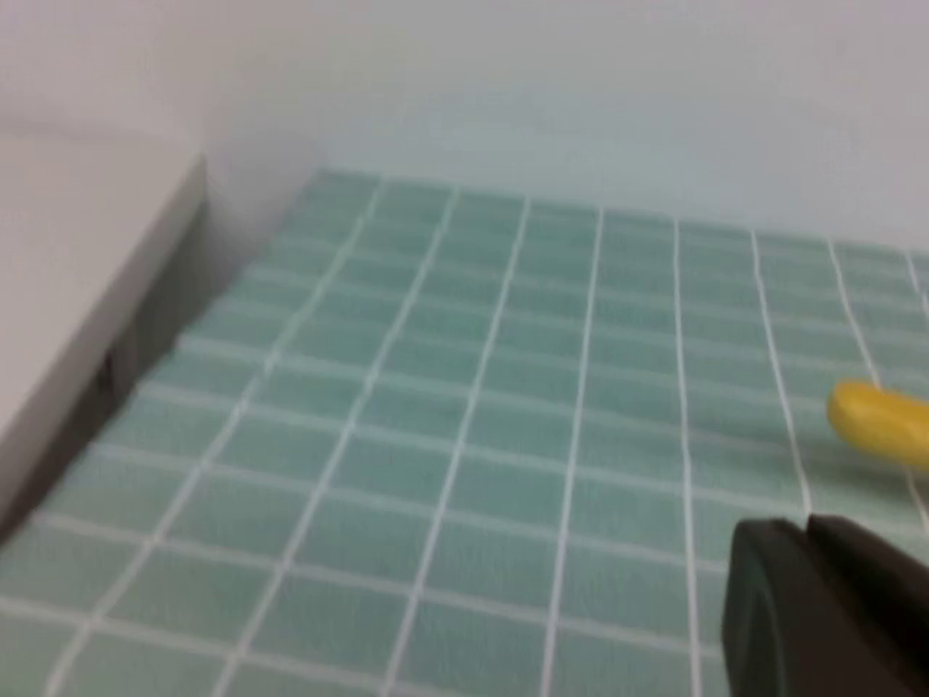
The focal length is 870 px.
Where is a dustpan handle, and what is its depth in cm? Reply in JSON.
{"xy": [880, 421], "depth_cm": 32.8}
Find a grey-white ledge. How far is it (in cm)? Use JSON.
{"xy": [71, 289], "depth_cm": 49.8}
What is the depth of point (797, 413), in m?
0.448
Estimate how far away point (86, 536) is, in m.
0.345
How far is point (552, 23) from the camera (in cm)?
55.7
